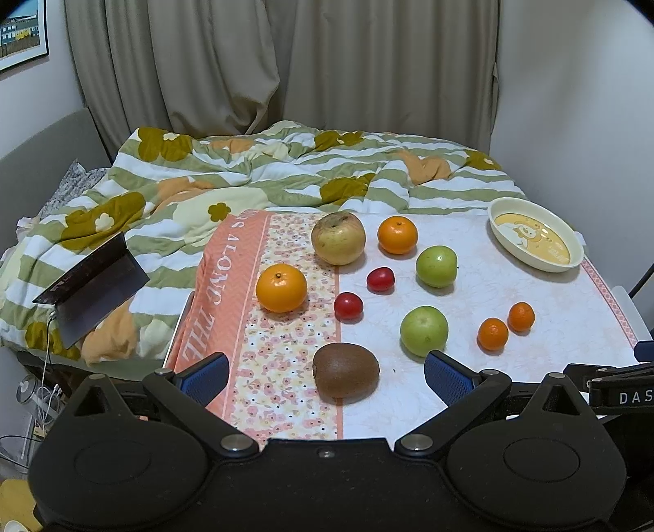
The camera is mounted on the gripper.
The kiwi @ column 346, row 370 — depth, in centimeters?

26.4 cm

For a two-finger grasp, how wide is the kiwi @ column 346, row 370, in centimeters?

6.2 cm

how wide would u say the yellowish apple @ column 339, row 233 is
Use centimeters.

6.8 cm

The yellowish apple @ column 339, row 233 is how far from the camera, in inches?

14.7 in

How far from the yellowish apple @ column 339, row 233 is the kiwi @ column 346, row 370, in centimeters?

17.6 cm

